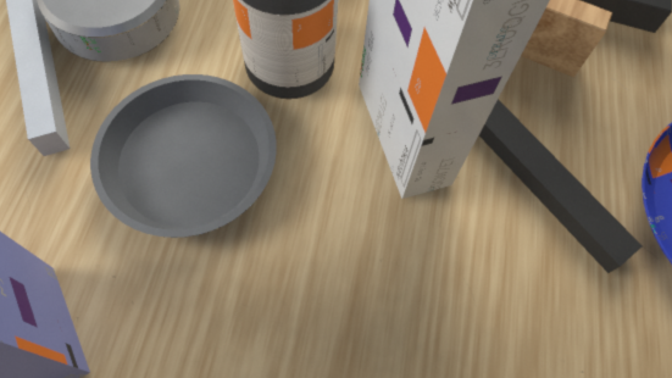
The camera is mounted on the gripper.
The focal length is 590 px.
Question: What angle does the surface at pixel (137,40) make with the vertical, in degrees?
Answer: around 0°

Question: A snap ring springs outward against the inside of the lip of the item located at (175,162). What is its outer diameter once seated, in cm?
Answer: around 9.8 cm

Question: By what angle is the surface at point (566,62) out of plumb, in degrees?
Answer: around 0°

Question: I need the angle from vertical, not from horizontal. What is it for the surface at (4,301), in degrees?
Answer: around 0°

